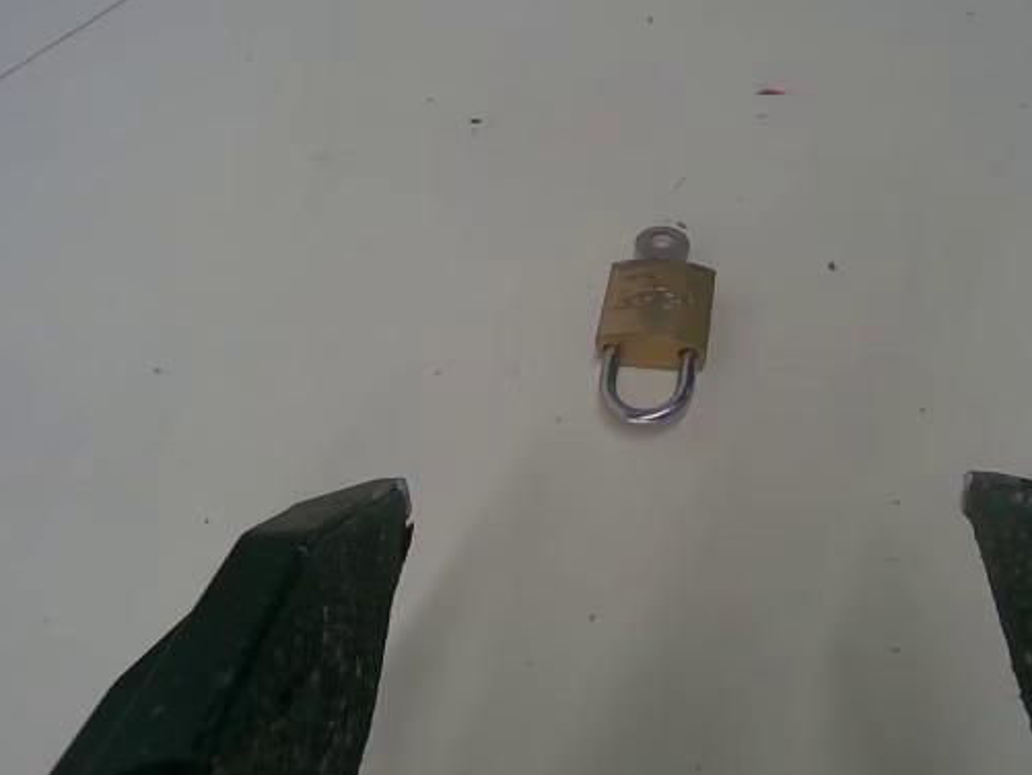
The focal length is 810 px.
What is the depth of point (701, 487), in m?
0.152
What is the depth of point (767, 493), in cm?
15.0
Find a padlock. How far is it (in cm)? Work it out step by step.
Location: (654, 326)
Opposite edges: (599, 317), (707, 335)
Size in the image = sqrt((707 - 599)^2 + (335 - 317)^2) = 109 px
True size: about 2.3 cm
Distance = focal length * true size / size in the image = 810 * 2.3 / 109 = 17.1 cm
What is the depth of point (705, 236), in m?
0.184
